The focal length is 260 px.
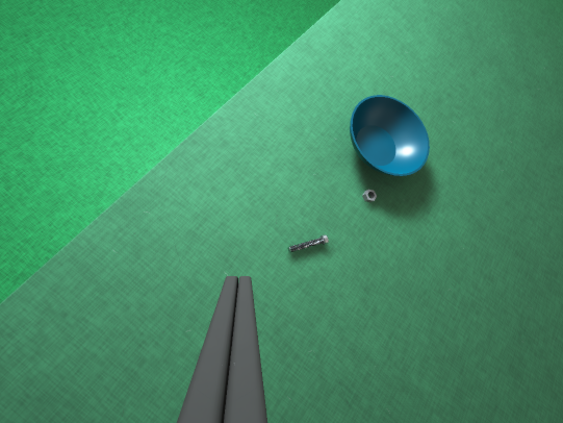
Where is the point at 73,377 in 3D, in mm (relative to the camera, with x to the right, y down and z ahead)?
(-204, 162, 231)

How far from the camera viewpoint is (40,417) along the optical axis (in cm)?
21.6

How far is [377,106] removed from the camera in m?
0.41

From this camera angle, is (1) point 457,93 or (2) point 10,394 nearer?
(2) point 10,394

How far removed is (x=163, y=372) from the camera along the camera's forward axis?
0.26 meters

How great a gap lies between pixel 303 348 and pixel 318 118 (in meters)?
0.32

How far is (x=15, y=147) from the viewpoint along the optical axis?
3.451 ft

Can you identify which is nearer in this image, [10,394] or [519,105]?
[10,394]

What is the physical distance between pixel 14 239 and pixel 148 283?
3.932 ft

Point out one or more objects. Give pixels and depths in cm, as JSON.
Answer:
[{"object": "bolt", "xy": [308, 244], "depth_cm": 33.0}, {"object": "nut", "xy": [372, 196], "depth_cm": 38.6}, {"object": "bowl", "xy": [388, 135], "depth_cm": 42.4}]

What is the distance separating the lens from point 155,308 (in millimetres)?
267

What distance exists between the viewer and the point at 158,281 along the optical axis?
0.28 m

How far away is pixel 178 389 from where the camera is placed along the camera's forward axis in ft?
0.84

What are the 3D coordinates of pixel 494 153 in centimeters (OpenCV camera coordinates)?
(37.6, -10.3, 49.2)

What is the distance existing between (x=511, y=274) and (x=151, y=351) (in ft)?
1.72

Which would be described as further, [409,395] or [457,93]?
[457,93]

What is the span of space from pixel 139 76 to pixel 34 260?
1.02 metres

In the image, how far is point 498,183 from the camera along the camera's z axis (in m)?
0.47
